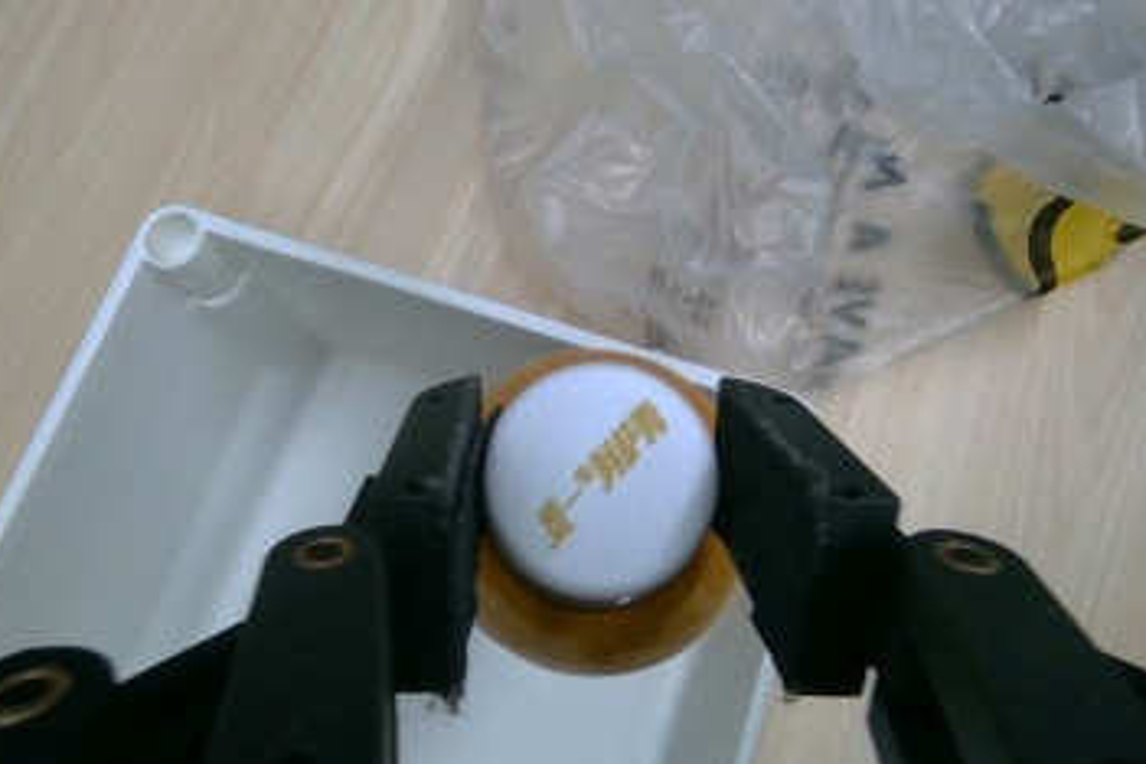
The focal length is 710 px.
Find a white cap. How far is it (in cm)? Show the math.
Location: (599, 481)
Opposite edges: (600, 360), (600, 605)
Apparent span = 605 - 360 = 245 px
Physical span: about 3.1 cm
Depth = focal length * physical span / apparent span = 710 * 3.1 / 245 = 9.0 cm
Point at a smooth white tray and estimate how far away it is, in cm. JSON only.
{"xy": [262, 350], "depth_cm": 25.5}
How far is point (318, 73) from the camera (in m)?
0.30
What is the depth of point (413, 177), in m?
0.29
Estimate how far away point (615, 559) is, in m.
0.09
